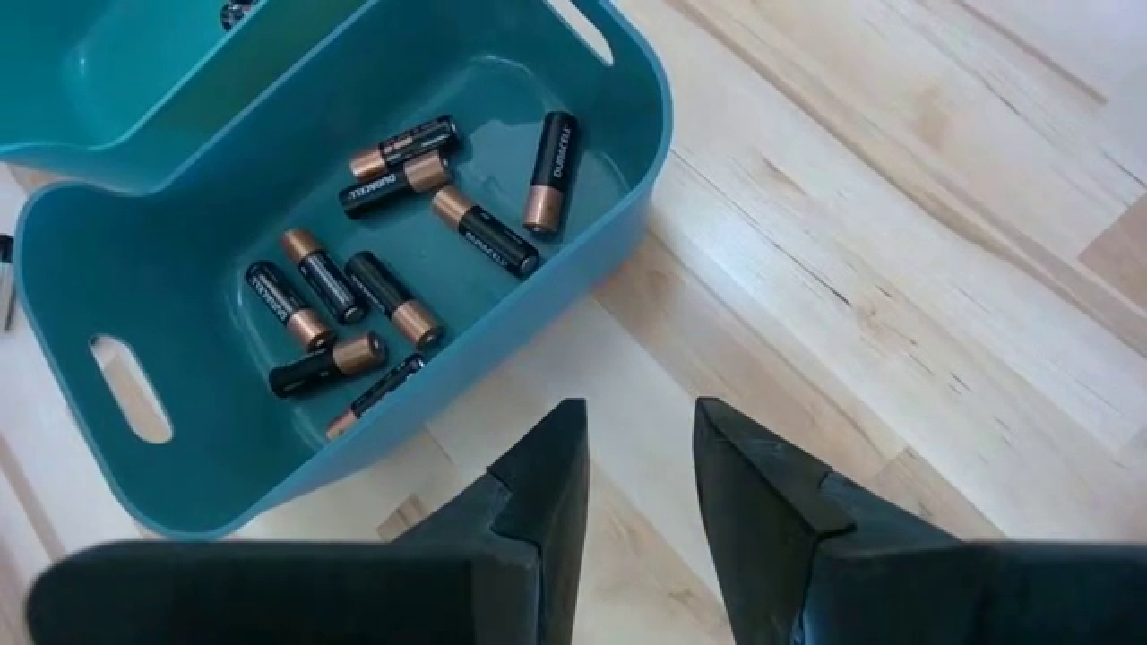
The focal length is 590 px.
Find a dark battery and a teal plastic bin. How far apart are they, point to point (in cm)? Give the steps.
Dark battery: at (305, 249), depth ≈ 25.1 cm
Teal plastic bin: at (133, 260), depth ≈ 22.6 cm
Gap in the image plane ≈ 5.6 cm
Depth gap = 25.1 - 22.6 = 2.5 cm
Distance = √(gap in the image plane² + depth gap²) = √(5.6² + 2.5²) = 6.1 cm
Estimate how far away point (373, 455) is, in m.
0.221
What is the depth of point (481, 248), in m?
0.238
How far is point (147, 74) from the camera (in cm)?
30.0
